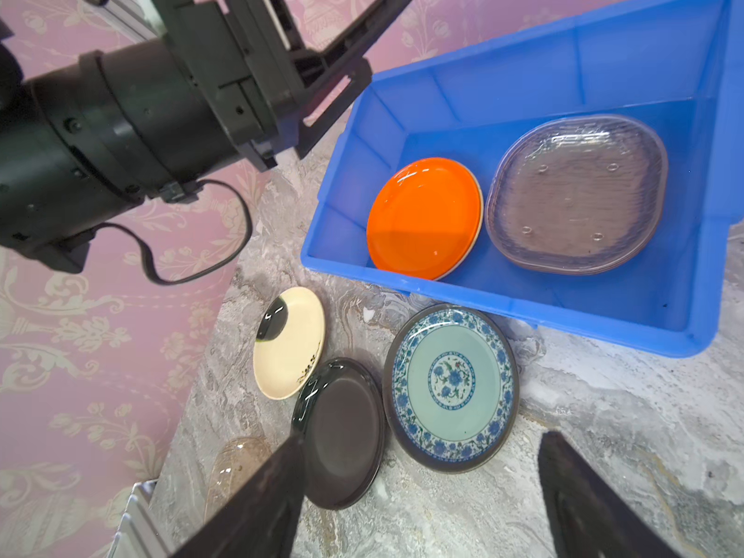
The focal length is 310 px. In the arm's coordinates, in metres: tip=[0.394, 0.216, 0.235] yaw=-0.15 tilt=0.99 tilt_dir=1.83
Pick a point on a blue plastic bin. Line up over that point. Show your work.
Blue plastic bin: pixel (504, 87)
Going straight down, the gripper lands at: (552, 433)
Gap right in the image ≈ 0.011 m (measured in the arm's xy plane; from this camera angle, the point appears left of the landing spot)
Gap up in the image ≈ 0.317 m
Image right, in the arm's axes = (cos(yaw), sin(yaw)) = (cos(-0.15), sin(-0.15)) = (0.989, -0.149)
Image up, in the arm's axes = (-sin(yaw), cos(yaw)) = (0.149, 0.989)
Move = gap right × image right + gap up × image up = 0.011 × (0.989, -0.149) + 0.317 × (0.149, 0.989) = (0.058, 0.312) m
Target = tip + move = (0.394, 0.216) + (0.058, 0.312) = (0.452, 0.528) m
Length of the move = √(0.058² + 0.312²) = 0.317 m
Already lined up (within 0.02 m)? 0.317 ≥ 0.02, so no
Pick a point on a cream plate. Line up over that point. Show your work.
Cream plate: pixel (289, 343)
Going straight down, the gripper lands at: (552, 433)
Gap right in the image ≈ -0.358 m
Gap up in the image ≈ 0.106 m
Image right, in the arm's axes = (cos(yaw), sin(yaw)) = (cos(-0.15), sin(-0.15)) = (0.989, -0.149)
Image up, in the arm's axes = (-sin(yaw), cos(yaw)) = (0.149, 0.989)
Move = gap right × image right + gap up × image up = -0.358 × (0.989, -0.149) + 0.106 × (0.149, 0.989) = (-0.338, 0.158) m
Target = tip + move = (0.394, 0.216) + (-0.338, 0.158) = (0.056, 0.374) m
Length of the move = √((-0.338)² + 0.158²) = 0.373 m
Already lined up (within 0.02 m)? 0.373 ≥ 0.02, so no
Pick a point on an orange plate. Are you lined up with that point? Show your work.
Orange plate: pixel (424, 218)
Going straight down, the gripper lands at: (552, 433)
Gap right in the image ≈ -0.112 m
Gap up in the image ≈ 0.223 m
Image right, in the arm's axes = (cos(yaw), sin(yaw)) = (cos(-0.15), sin(-0.15)) = (0.989, -0.149)
Image up, in the arm's axes = (-sin(yaw), cos(yaw)) = (0.149, 0.989)
Move = gap right × image right + gap up × image up = -0.112 × (0.989, -0.149) + 0.223 × (0.149, 0.989) = (-0.078, 0.237) m
Target = tip + move = (0.394, 0.216) + (-0.078, 0.237) = (0.316, 0.453) m
Length of the move = √((-0.078)² + 0.237²) = 0.250 m
Lined up (within 0.02 m)? 0.250 ≥ 0.02, so no
